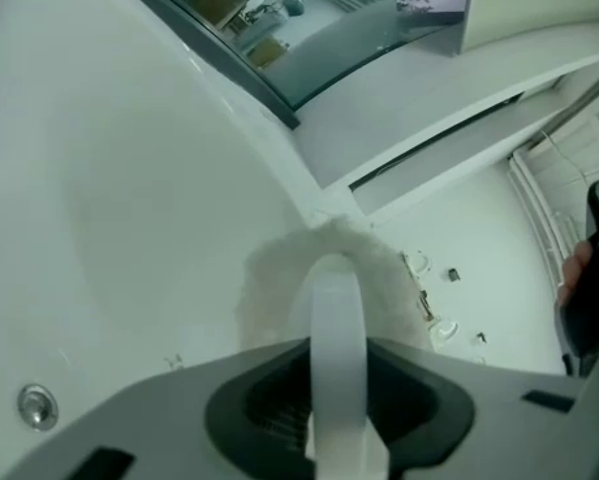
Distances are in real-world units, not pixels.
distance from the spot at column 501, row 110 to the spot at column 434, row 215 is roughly 1.66 m
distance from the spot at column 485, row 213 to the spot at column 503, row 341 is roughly 1.98 m
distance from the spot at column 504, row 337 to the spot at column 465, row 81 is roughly 3.40 m
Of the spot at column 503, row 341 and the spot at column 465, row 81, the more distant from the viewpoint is the spot at column 503, row 341.
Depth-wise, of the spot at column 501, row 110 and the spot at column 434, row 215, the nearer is the spot at column 501, row 110.
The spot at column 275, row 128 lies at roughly 0.60 m from the camera.
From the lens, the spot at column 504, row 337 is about 1.71 m away.
